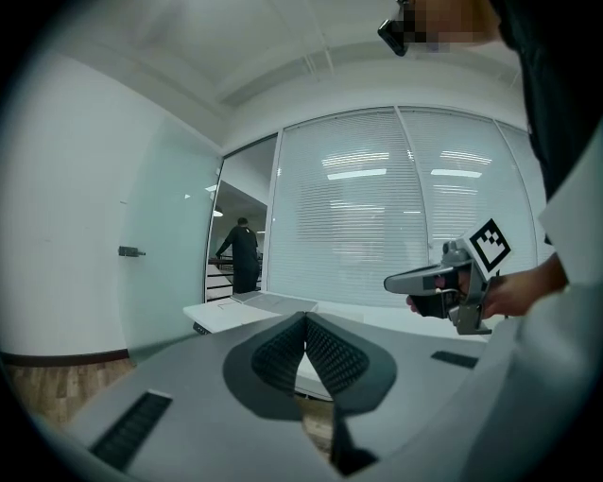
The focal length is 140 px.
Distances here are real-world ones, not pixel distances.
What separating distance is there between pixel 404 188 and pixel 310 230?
67.3 cm

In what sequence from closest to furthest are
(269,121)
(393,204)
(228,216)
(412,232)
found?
(412,232) → (393,204) → (269,121) → (228,216)

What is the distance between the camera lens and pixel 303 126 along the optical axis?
1134 millimetres

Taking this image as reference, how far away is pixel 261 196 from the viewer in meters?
2.559

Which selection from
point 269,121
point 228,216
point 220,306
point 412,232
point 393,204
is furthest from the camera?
point 228,216

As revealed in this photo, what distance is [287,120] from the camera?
118.7 cm

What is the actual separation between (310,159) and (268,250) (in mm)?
802

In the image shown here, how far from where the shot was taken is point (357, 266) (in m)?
0.822

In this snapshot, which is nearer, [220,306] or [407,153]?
[220,306]

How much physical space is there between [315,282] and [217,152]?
1905 mm

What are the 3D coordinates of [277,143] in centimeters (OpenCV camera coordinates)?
(-23.1, -93.6, 119.9)

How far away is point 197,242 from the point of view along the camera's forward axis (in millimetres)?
1356

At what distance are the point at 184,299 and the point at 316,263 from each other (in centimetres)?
141.6

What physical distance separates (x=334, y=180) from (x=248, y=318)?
0.959 m

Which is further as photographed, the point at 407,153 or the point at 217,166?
the point at 217,166

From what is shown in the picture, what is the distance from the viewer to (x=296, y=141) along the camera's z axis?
1.137 m

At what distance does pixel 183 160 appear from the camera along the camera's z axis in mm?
1117

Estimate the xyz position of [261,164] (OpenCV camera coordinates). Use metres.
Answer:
(-0.692, -1.313, 2.244)

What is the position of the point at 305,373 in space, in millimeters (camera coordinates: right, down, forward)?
(10, 315, 265)

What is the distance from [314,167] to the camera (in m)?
1.029

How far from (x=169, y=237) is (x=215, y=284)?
104.7cm

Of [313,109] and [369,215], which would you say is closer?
[369,215]

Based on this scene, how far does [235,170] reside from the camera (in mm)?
1967
